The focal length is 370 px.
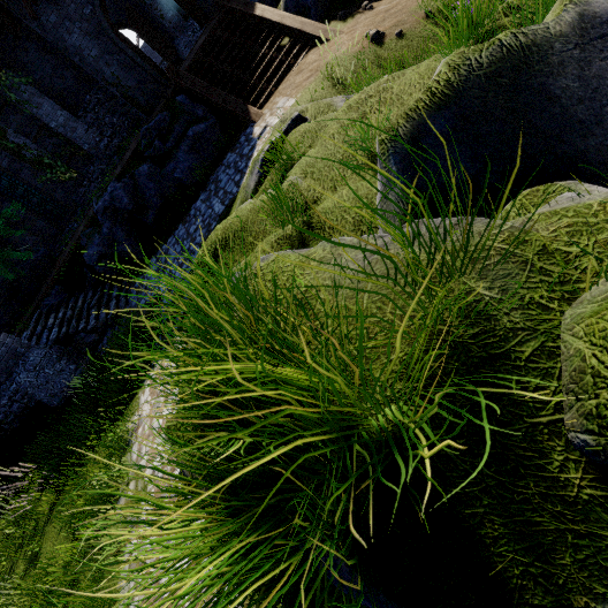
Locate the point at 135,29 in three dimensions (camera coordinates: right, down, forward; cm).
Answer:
(-1055, -1710, 2254)

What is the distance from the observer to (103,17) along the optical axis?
43.7 ft

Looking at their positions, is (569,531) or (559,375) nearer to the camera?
(569,531)

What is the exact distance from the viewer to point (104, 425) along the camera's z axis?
8671 millimetres

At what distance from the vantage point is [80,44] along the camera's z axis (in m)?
13.5

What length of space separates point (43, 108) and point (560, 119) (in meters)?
20.1

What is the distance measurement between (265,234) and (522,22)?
3992 mm

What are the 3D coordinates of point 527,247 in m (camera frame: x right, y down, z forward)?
(1.00, -0.25, 1.71)

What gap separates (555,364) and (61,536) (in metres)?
9.86

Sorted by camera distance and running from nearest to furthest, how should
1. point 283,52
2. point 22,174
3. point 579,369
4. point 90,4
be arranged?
1. point 579,369
2. point 283,52
3. point 90,4
4. point 22,174

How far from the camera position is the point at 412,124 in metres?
3.08

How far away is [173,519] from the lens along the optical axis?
6.46 feet

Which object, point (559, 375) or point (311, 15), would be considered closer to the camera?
point (559, 375)

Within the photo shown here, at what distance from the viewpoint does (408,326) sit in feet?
5.73

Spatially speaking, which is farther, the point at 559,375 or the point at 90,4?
the point at 90,4

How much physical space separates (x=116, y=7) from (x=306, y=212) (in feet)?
88.0

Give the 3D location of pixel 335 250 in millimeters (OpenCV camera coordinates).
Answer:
(199, -344, 2399)

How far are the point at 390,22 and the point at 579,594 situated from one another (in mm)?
11993

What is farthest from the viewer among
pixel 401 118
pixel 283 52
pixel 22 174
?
pixel 22 174

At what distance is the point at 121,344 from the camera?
1059 cm

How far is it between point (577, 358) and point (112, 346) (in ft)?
35.9

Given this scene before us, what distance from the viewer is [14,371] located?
11324 millimetres

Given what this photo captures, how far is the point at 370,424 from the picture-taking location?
1.59 metres
